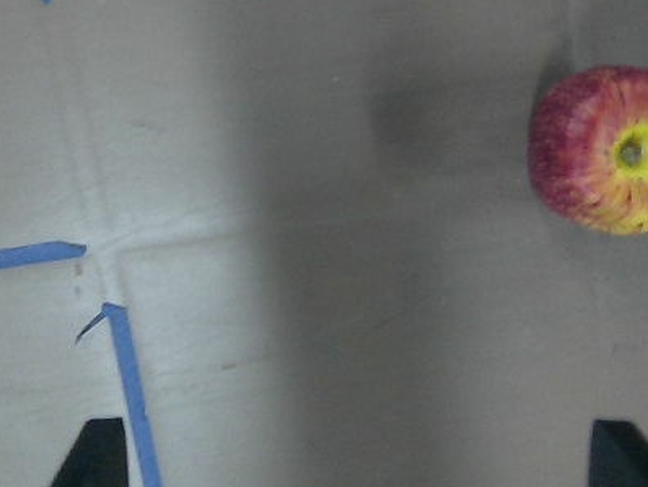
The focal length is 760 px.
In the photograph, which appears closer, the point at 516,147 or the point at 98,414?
the point at 516,147

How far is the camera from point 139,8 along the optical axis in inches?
13.24

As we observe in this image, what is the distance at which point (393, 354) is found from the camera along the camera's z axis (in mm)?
381

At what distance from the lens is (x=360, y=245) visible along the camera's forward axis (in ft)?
1.203

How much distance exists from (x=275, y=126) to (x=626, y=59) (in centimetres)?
16.2

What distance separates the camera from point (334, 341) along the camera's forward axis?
0.379 m

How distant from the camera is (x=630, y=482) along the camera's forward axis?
12.4 cm

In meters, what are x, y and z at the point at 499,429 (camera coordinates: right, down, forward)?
(0.087, 0.092, 0.391)

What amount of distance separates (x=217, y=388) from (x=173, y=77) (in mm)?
155

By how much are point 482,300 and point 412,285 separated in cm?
3.5

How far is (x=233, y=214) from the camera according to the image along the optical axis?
1.189 feet

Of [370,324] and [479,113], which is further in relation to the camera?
[370,324]

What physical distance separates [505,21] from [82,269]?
23.1 cm

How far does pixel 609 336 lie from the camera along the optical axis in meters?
0.379

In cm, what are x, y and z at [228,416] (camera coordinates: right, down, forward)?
(-4.8, 8.7, 38.9)

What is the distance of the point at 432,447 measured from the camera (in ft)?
1.290

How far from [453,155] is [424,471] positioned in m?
0.162

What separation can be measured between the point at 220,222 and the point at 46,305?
9.7 centimetres

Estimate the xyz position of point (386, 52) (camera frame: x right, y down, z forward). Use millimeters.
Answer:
(29, -87, 343)

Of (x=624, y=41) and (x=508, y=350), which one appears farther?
(x=508, y=350)

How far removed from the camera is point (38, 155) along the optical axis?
35.4cm
